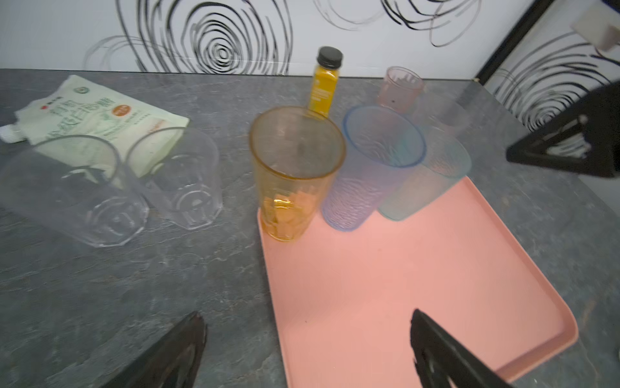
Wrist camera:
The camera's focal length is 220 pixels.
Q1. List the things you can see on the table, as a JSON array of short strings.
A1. ["clear tumblers", "amber tumbler", "blue tumbler", "pale green tumbler", "small pinkish glass", "small bottle with a dark cap", "pale green packet", "pink tray"]

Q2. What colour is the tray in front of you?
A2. Pink

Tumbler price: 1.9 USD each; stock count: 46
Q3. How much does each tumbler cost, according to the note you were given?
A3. 1.9 USD

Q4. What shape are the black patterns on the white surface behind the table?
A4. They are swirls made of roughly concentric, curving lines.

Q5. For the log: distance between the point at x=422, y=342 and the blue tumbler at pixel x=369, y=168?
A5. about 137 mm

